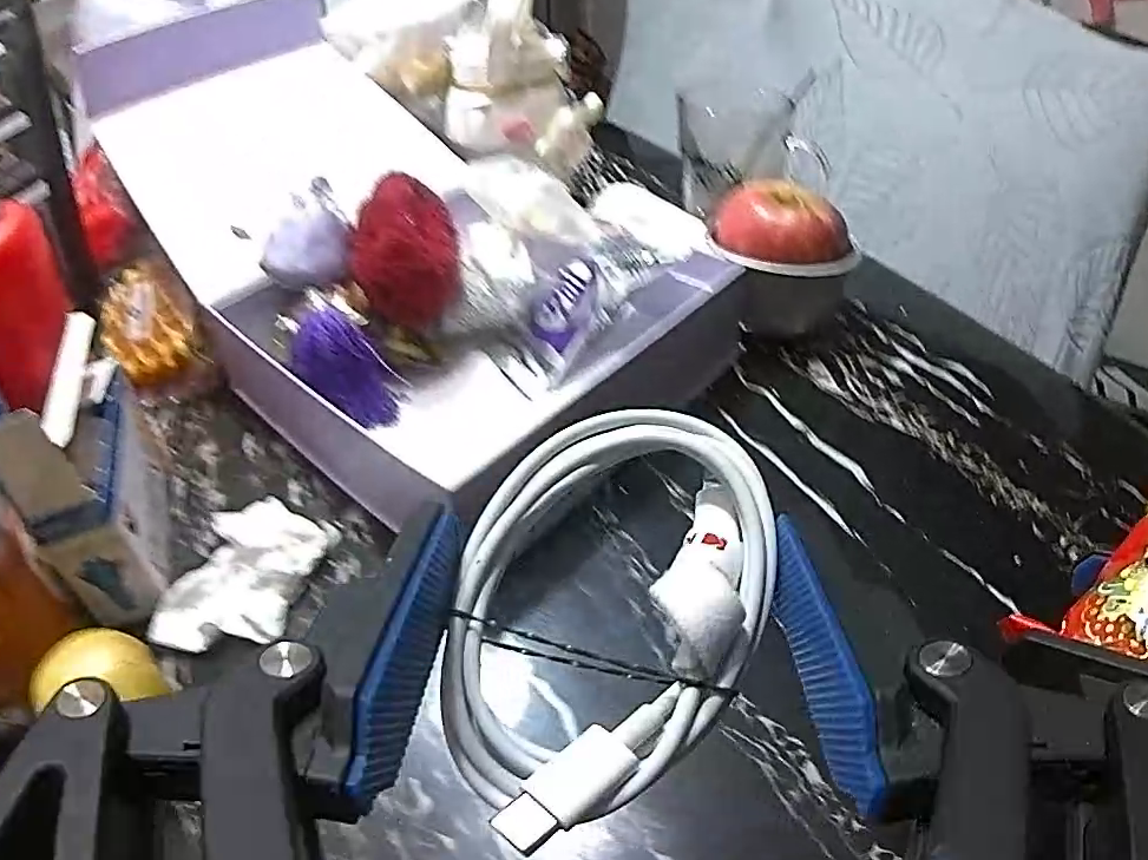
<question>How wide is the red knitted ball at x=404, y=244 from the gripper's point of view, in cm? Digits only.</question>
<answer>6.5</answer>
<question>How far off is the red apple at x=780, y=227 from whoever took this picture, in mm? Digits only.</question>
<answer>395</answer>
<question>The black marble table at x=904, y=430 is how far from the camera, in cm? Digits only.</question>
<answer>36.5</answer>
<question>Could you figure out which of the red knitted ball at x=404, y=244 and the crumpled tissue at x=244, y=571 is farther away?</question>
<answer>red knitted ball</answer>
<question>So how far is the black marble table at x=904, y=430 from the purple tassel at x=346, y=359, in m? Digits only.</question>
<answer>0.301</answer>
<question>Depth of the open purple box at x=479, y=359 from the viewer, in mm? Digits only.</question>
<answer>420</answer>
